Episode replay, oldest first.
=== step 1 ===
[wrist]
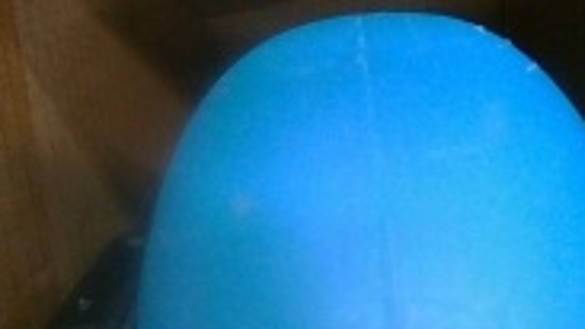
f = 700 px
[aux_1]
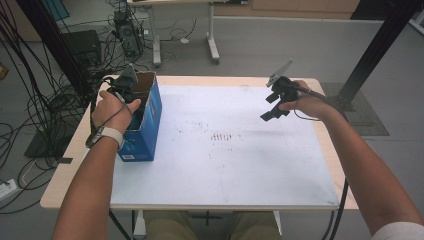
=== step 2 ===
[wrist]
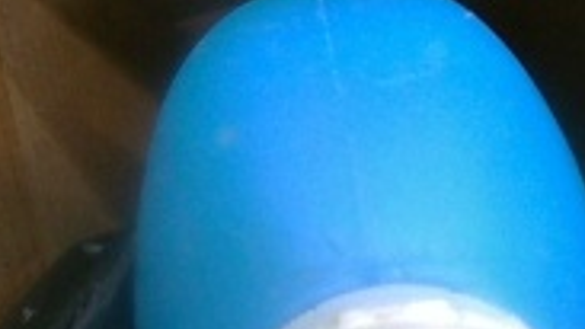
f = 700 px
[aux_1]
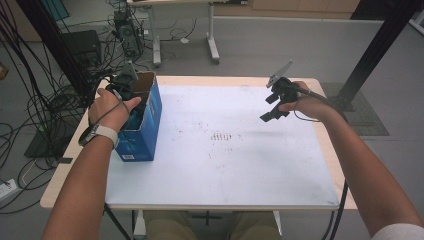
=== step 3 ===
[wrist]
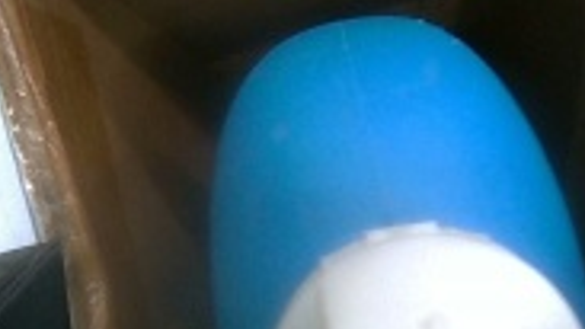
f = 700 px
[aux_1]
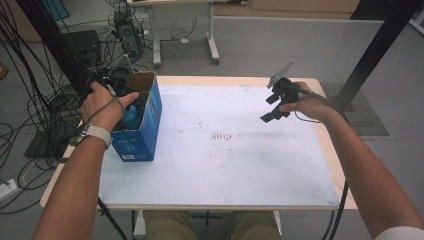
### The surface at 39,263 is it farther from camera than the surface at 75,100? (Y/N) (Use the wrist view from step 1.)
N

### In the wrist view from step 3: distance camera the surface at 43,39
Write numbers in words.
eleven centimetres

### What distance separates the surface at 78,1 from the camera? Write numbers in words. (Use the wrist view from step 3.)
thirteen centimetres

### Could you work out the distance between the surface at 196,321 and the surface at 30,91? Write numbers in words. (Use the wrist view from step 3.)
six centimetres

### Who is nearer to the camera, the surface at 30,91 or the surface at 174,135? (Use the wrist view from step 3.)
the surface at 30,91

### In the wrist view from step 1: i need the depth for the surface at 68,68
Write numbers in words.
ten centimetres

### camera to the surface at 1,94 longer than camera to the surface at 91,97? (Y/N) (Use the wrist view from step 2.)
N

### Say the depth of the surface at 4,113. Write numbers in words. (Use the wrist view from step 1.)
eight centimetres

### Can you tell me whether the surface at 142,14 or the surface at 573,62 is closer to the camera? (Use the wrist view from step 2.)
the surface at 573,62

